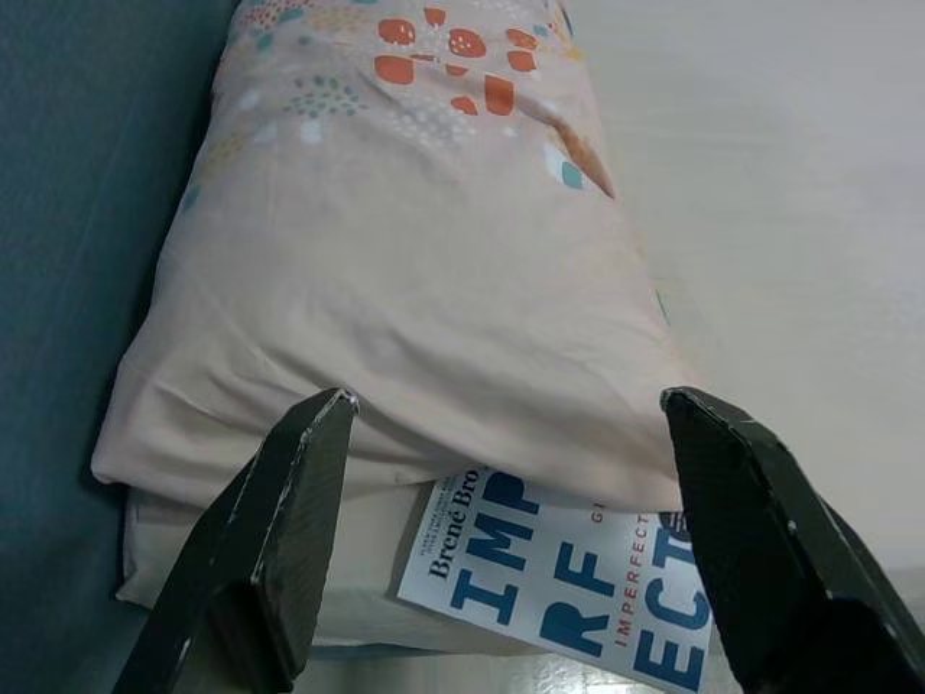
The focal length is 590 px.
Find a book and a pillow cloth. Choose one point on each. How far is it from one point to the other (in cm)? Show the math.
Book: at (593, 584), depth ~ 40.3 cm
Pillow cloth: at (399, 232), depth ~ 37.4 cm
Offset in the image plane ~ 26.9 cm
Depth offset = 40.3 - 37.4 = 2.9 cm
Distance = sqrt(offset in the image plane**2 + depth offset**2) = sqrt(26.9**2 + 2.9**2) = 27.1 cm
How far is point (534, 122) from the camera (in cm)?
46.6
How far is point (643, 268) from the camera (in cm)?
43.2
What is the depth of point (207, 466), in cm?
34.7
